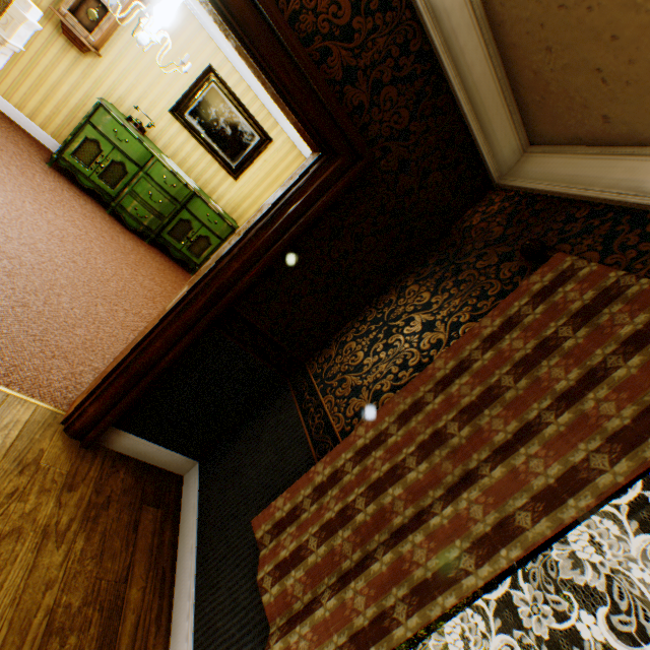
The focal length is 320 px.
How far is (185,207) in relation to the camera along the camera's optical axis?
17.4 feet

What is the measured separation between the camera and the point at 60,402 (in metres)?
2.12

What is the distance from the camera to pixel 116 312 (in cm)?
331

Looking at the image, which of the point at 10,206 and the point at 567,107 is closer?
the point at 567,107

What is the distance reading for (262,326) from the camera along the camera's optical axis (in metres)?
2.08

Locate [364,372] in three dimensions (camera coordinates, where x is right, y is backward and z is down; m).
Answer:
(0.23, -1.89, 0.27)

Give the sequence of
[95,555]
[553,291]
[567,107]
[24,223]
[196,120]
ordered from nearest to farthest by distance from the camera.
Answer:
[553,291], [567,107], [95,555], [24,223], [196,120]

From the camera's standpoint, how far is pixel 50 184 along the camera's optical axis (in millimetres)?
4227

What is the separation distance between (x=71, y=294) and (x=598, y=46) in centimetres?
389

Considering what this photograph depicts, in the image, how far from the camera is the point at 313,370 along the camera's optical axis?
7.25 feet

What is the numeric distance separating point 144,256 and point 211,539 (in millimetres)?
4280

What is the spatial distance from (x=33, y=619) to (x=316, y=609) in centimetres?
120

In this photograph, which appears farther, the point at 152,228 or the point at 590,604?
the point at 590,604

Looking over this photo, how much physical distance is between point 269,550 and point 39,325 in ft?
7.75

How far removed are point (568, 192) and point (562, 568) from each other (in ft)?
5.45

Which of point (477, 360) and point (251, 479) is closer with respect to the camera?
point (477, 360)

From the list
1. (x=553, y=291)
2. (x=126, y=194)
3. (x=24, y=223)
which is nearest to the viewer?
(x=553, y=291)

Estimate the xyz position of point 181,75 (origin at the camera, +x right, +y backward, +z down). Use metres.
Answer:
(-2.27, -5.12, -3.93)

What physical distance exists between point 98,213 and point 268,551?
515cm

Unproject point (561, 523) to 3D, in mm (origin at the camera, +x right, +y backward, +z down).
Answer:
(646, -890, 544)

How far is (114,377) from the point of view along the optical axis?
1959mm

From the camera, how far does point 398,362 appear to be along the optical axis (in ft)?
5.78

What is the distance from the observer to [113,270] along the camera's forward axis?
3865mm
